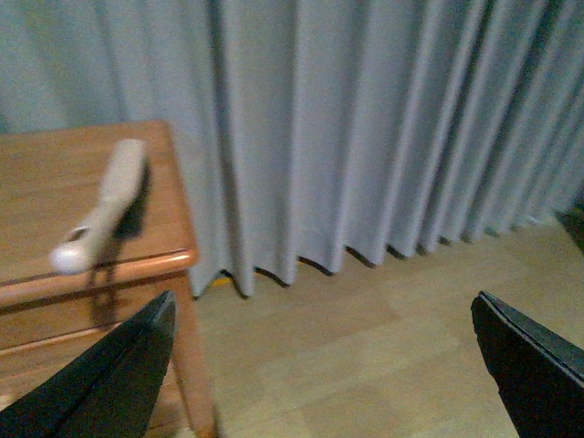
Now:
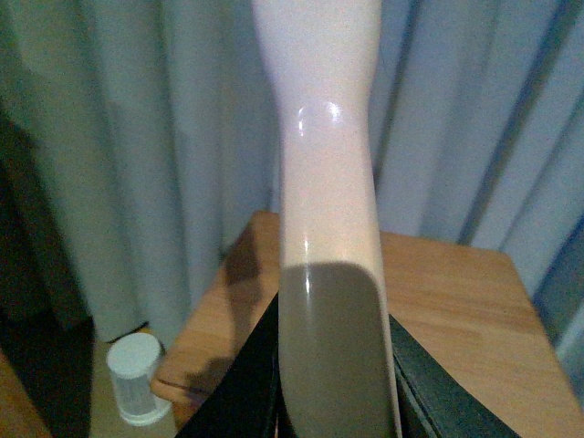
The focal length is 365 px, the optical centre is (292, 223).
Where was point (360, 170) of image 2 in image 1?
moved
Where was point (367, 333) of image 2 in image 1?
moved
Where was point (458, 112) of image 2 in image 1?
out of view
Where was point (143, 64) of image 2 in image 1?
out of view
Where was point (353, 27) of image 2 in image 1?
moved
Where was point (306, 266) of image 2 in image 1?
moved
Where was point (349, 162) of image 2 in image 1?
moved
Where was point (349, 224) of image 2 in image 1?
moved
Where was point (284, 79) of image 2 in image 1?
moved
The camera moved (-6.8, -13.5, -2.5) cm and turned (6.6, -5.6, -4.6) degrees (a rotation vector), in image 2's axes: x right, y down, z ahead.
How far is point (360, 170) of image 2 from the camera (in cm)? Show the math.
In image 1: it moved, so can't triangulate
Depth by eye ~ 8.7 cm
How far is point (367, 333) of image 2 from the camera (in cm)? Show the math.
In image 1: it moved, so can't triangulate
Depth by eye ~ 7.1 cm
